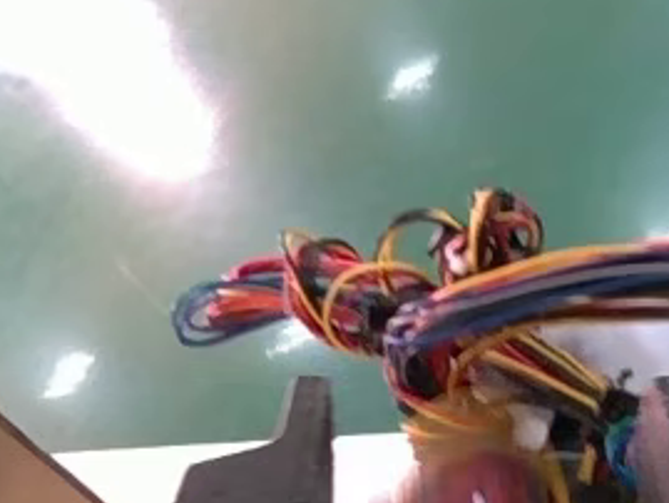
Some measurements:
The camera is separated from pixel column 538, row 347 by 31.4 cm.
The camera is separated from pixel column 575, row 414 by 30.6 cm.
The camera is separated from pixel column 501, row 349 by 30.6 cm.
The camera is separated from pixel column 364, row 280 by 34.7 cm.
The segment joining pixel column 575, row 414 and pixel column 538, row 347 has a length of 2.3 cm.
